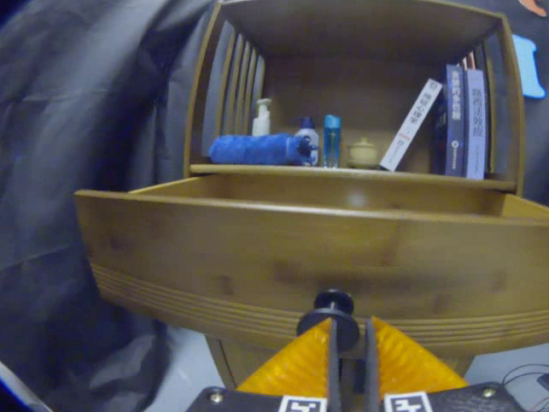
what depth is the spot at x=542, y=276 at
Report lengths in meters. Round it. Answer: 0.12 meters
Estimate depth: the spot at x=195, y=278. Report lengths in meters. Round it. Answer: 0.21 meters
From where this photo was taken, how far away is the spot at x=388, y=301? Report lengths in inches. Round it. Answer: 6 inches
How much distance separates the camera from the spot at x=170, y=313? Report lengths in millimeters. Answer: 230 millimeters
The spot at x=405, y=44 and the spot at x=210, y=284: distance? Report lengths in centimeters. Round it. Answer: 69 centimeters
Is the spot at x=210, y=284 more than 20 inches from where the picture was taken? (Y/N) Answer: N
